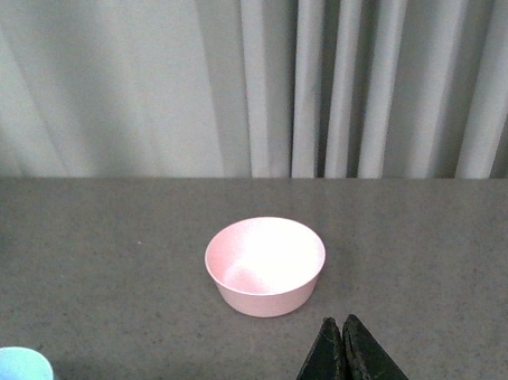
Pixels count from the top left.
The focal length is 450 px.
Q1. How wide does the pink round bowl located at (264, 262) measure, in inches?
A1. Close to 4.6 inches.

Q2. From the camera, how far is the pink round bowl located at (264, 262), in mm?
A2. 502 millimetres, roughly.

